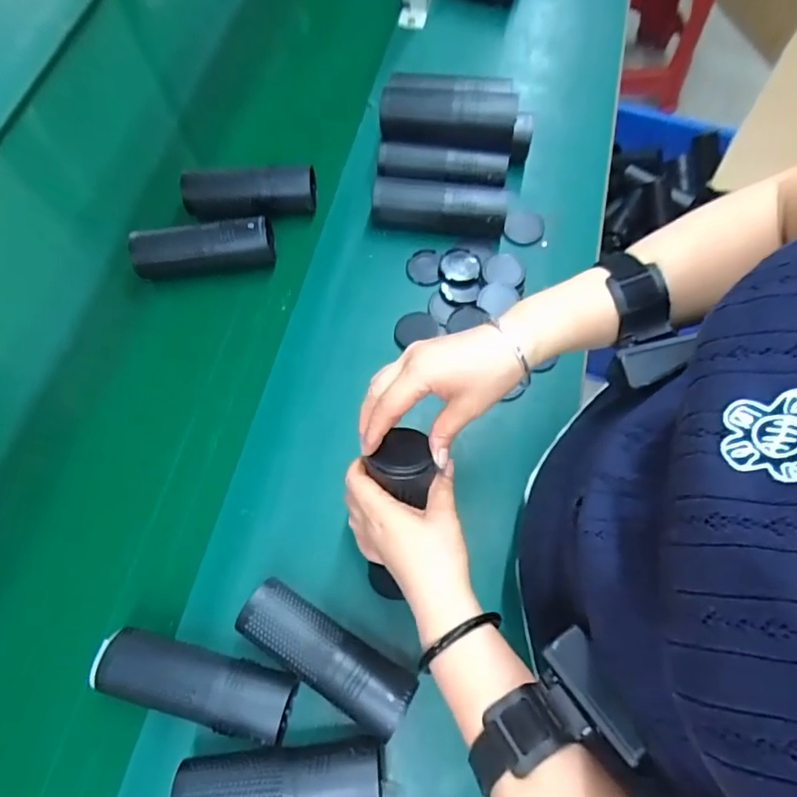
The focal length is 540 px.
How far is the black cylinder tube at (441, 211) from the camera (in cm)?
65.6
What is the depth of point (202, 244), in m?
0.61
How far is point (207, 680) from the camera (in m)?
0.44
